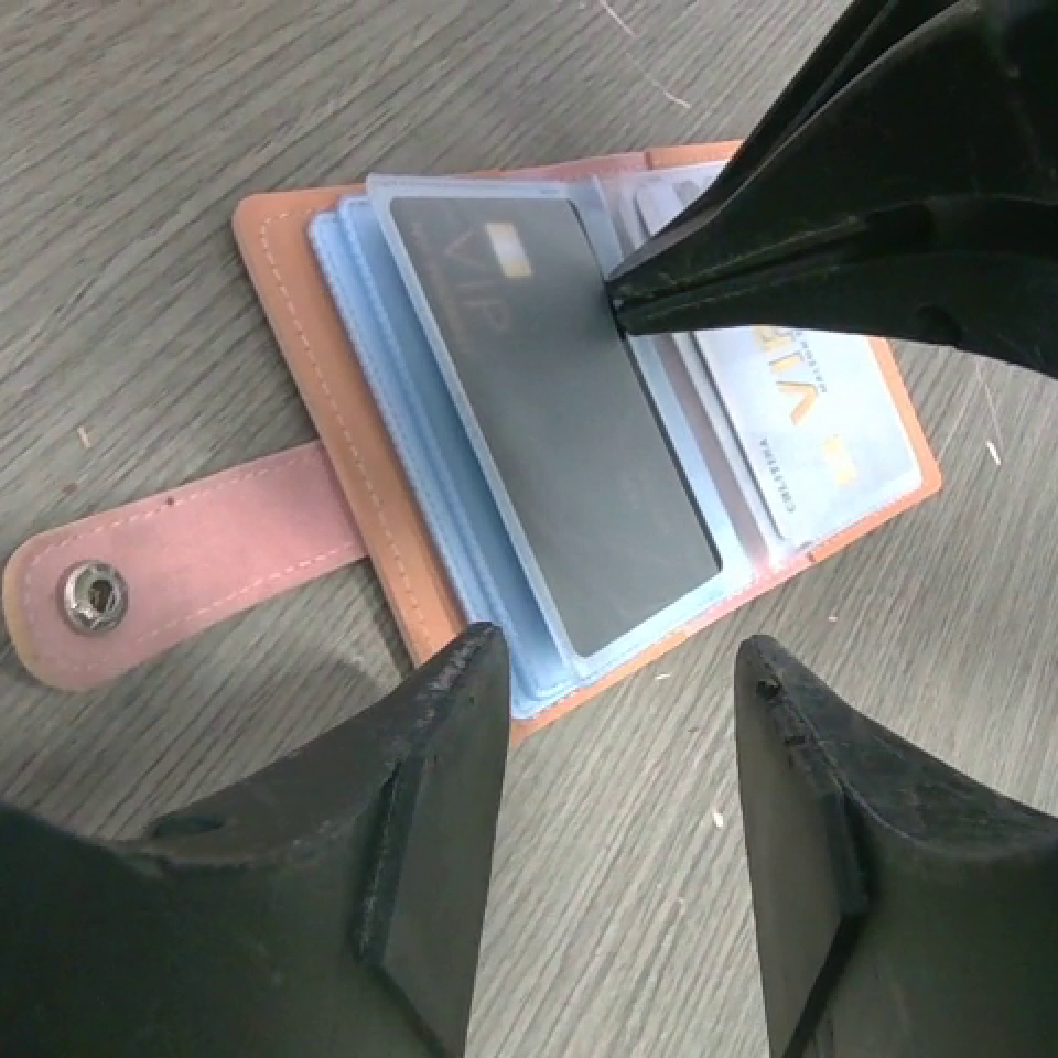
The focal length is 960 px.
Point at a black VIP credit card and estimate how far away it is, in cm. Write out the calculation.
Pixel: (501, 254)
Edge pixels: (475, 200), (645, 618)
Span in pixels = √((645 - 475)² + (618 - 200)²) = 451 px
Real span ≈ 8.5 cm
Distance from the camera = focal length × real span / span in pixels = 960 × 8.5 / 451 = 18.1 cm
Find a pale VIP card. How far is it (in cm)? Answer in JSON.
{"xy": [801, 384], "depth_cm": 22.9}
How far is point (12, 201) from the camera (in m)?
0.141
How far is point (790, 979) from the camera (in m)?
0.094
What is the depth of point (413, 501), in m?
0.168
